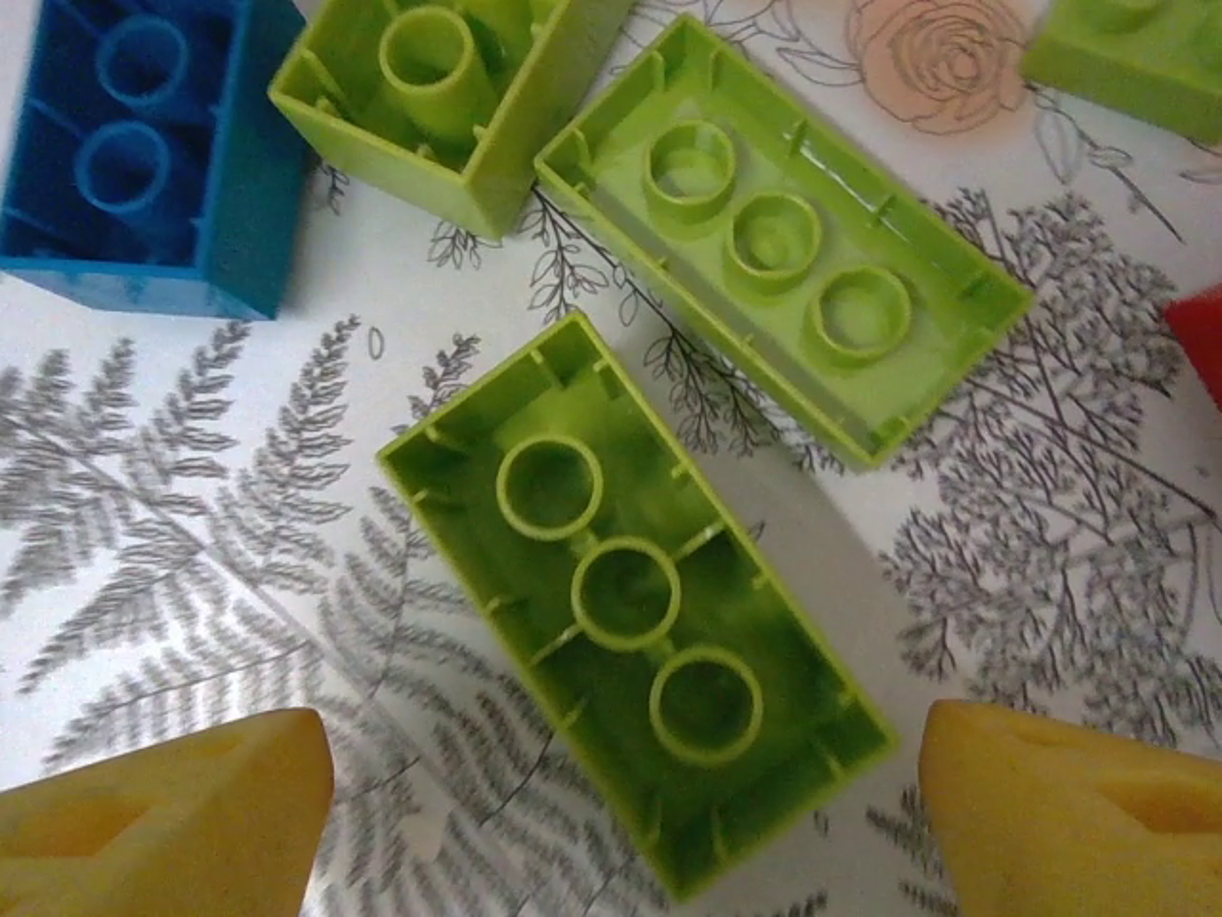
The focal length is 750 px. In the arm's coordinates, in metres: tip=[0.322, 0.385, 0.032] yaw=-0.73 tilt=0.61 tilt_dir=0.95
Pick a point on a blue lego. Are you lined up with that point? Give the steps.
Blue lego: at (159, 167)
Spot straight below the gripper: (626, 740)
Offset right in the picture ≈ -0.062 m
Offset up in the picture ≈ 0.076 m
Picture right, in the arm's axes = (cos(yaw), sin(yaw)) = (cos(-0.73), sin(-0.73)) = (0.745, -0.667)
Picture up, in the arm's axes = (-sin(yaw), cos(yaw)) = (0.667, 0.745)
Move = offset right × picture right + offset up × picture up = -0.062 × (0.745, -0.667) + 0.076 × (0.667, 0.745) = (0.005, 0.098) m
Target = tip + move = (0.322, 0.385) + (0.005, 0.098) = (0.327, 0.483) m
Distance to move = √(0.005² + 0.098²) = 0.098 m
Lined up (within 0.02 m)? 0.098 ≥ 0.02, so no
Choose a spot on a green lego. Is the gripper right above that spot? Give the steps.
Green lego: at (694, 688)
Spot straight below the gripper: (626, 740)
Offset right in the picture ≈ 0.010 m
Offset up in the picture ≈ 0.006 m
Picture right, in the arm's axes = (cos(yaw), sin(yaw)) = (cos(-0.73), sin(-0.73)) = (0.745, -0.667)
Picture up, in the arm's axes = (-sin(yaw), cos(yaw)) = (0.667, 0.745)
Move = offset right × picture right + offset up × picture up = 0.010 × (0.745, -0.667) + 0.006 × (0.667, 0.745) = (0.011, -0.002) m
Target = tip + move = (0.322, 0.385) + (0.011, -0.002) = (0.333, 0.383) m
Distance to move = √(0.011² + (-0.002)²) = 0.011 m
Lined up (within 0.02 m)? 0.011 < 0.02, so yes
